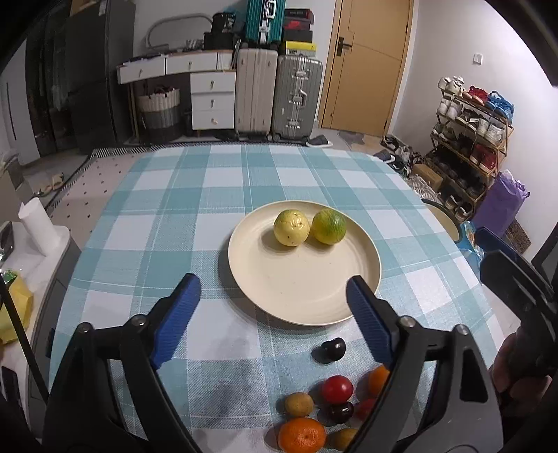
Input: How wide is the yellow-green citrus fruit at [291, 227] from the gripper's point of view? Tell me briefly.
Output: Close to 0.05m.
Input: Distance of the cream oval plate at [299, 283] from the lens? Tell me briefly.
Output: The cream oval plate at [299, 283] sits about 0.25m away.
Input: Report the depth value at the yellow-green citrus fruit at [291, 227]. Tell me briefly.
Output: 0.26m or so.
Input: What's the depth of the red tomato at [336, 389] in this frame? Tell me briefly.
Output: Its depth is about 0.14m.
